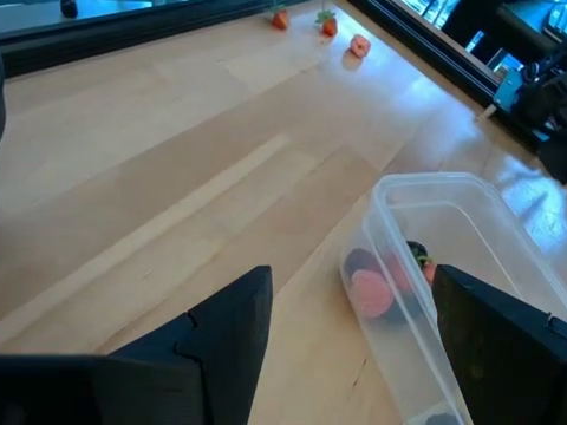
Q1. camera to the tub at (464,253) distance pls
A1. 30.2 cm.

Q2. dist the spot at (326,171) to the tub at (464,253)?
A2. 14.1 cm.

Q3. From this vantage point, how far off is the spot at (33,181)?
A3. 24.9 cm.

